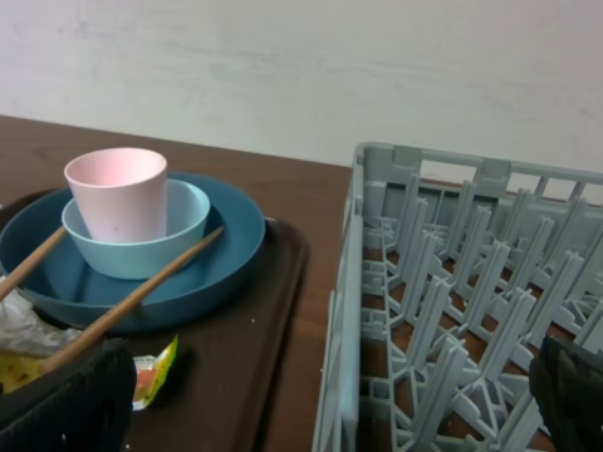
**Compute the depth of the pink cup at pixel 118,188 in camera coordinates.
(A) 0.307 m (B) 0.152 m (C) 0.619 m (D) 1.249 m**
(A) 0.307 m

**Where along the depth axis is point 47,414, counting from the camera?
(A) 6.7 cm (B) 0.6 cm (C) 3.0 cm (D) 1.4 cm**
(A) 6.7 cm

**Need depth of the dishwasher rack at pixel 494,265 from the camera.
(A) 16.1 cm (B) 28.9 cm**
(B) 28.9 cm

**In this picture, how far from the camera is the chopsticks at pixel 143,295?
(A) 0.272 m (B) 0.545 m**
(A) 0.272 m

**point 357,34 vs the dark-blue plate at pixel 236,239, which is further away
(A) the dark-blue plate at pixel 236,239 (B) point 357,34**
(B) point 357,34

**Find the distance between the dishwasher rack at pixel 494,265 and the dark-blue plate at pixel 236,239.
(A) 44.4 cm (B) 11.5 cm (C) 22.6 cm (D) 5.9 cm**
(C) 22.6 cm

